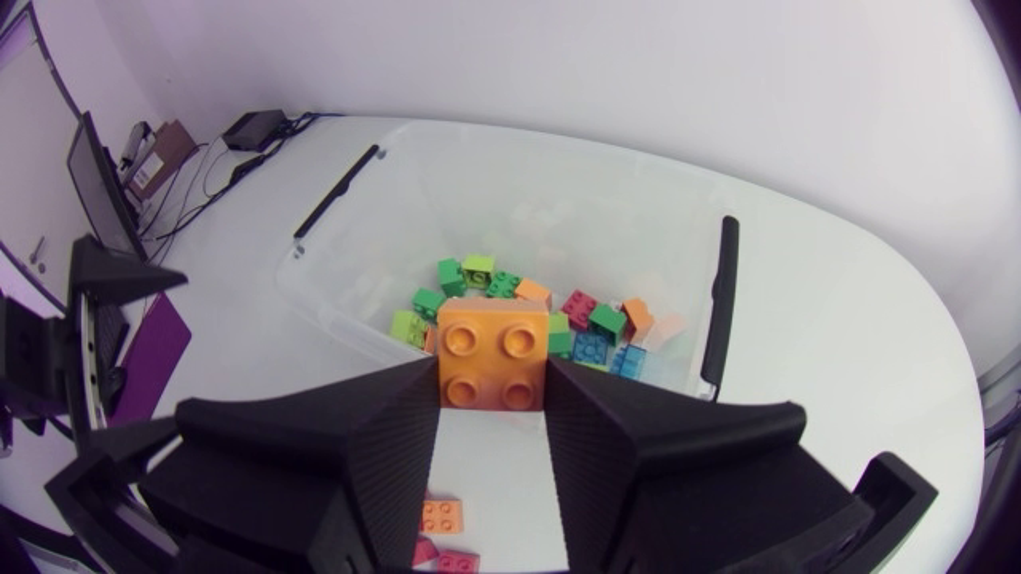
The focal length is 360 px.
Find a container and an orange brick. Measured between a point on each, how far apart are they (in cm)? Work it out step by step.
Container: pixel (527, 152), depth: about 26.7 cm
Orange brick: pixel (496, 359), depth: about 9.6 cm
Offset across the image: about 11.6 cm
Depth offset = 26.7 - 9.6 = 17.1 cm
Distance = sqrt(offset across the image^2 + depth offset^2) = sqrt(11.6^2 + 17.1^2) = 20.7 cm
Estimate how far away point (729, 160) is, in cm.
43.4
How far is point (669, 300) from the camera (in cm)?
30.2
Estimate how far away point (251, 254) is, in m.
0.524
